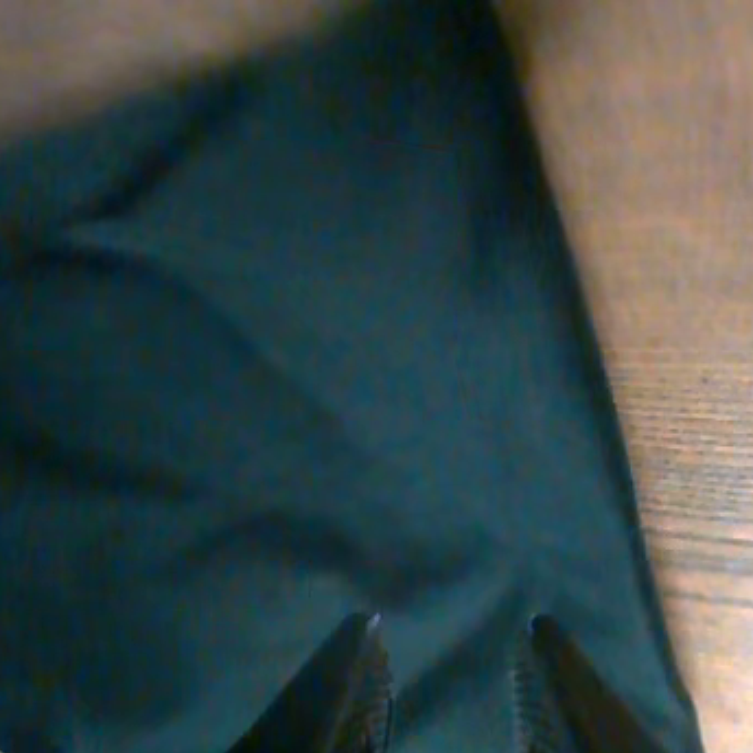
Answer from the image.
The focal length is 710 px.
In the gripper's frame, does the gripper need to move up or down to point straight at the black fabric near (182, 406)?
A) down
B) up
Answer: A
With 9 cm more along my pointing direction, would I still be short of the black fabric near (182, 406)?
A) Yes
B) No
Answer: A
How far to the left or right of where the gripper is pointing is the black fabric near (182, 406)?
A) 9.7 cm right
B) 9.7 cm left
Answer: B
